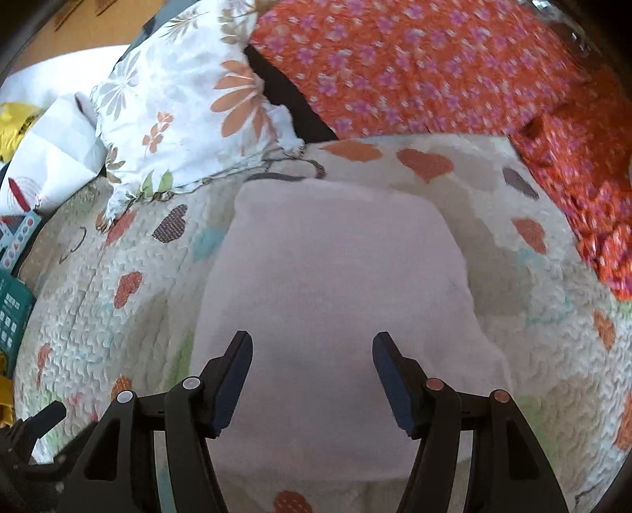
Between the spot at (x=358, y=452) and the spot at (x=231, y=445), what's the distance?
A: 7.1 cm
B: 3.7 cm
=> A
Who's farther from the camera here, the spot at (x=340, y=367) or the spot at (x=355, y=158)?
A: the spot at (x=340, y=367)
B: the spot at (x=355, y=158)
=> B
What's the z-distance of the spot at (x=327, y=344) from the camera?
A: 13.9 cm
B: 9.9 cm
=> A
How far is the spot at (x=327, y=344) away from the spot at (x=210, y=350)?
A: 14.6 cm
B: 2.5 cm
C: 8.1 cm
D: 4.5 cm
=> C
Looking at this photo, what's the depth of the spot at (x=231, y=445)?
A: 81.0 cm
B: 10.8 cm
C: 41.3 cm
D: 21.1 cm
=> B
